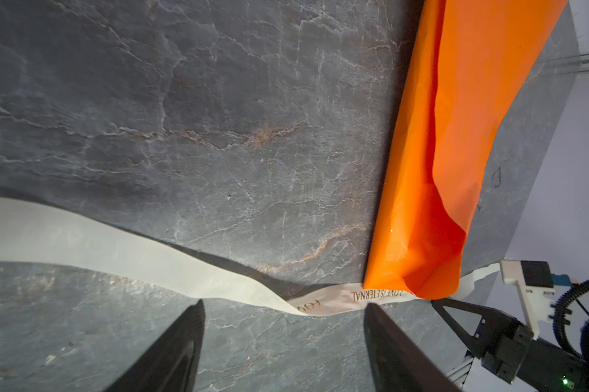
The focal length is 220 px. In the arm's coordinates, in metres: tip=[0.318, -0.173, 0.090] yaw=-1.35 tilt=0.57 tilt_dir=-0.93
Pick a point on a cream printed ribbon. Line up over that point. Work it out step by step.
Cream printed ribbon: at (131, 251)
Going straight down, the gripper lands at: (222, 244)
Gap right in the image ≈ -0.053 m
Gap up in the image ≈ 0.009 m (as if seen from straight overhead; perspective puts the point's pixel below the landing spot)
Image right, in the arm's axes = (cos(yaw), sin(yaw)) = (cos(-1.35), sin(-1.35)) = (0.219, -0.976)
Image up, in the arm's axes = (-sin(yaw), cos(yaw)) = (0.976, 0.219)
Move = gap right * image right + gap up * image up = -0.053 * (0.219, -0.976) + 0.009 * (0.976, 0.219) = (-0.003, 0.054) m
Target = tip + move = (0.318, -0.173) + (-0.003, 0.054) = (0.315, -0.119) m
Length of the move = sqrt((-0.003)^2 + 0.054^2) = 0.054 m
Lined up before the move (within 0.02 m)? 0.054 >= 0.02, so no
